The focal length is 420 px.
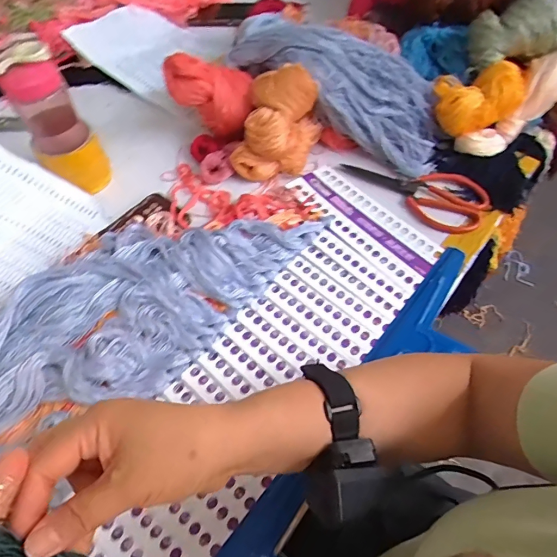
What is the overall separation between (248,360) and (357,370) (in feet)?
0.561

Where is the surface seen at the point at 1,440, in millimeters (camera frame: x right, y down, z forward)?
(-268, 157, 409)

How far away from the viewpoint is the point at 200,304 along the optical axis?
1.616 ft

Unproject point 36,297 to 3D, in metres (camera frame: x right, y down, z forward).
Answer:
(-0.265, 0.021, 0.465)

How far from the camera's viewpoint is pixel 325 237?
56.0 cm

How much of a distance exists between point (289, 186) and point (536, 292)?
108.6cm

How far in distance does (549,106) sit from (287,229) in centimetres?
42.4

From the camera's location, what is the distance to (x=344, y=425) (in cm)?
29.5

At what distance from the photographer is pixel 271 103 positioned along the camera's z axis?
0.576 meters

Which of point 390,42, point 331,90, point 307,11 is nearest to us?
point 331,90

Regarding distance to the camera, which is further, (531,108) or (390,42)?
(390,42)

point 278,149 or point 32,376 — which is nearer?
point 32,376

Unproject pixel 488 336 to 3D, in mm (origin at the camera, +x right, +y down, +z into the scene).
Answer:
(579, 160, 1169)

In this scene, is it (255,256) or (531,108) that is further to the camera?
(531,108)

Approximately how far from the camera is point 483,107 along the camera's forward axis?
0.590 metres

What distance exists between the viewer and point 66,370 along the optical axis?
1.396 ft

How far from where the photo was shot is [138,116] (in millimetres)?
727

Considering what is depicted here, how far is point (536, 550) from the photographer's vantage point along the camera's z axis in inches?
8.70

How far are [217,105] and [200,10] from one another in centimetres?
44.3

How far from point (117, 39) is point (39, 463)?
800 mm

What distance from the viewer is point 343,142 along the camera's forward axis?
63.8 cm

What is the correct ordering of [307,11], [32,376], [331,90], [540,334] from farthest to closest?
[540,334]
[307,11]
[331,90]
[32,376]

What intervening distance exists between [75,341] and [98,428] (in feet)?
0.820
